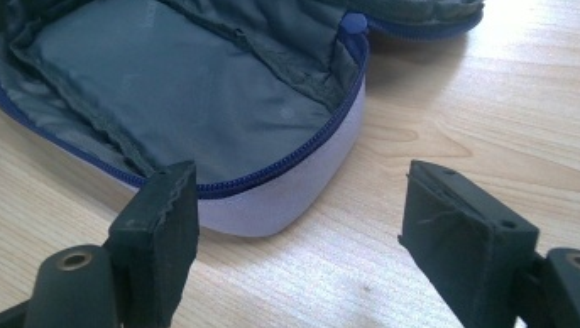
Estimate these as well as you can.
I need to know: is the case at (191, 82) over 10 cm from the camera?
Yes.
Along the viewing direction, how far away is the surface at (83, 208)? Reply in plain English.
17.4 cm.
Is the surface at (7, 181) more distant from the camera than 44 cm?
No.
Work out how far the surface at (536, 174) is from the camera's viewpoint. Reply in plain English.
17.2 cm, roughly.
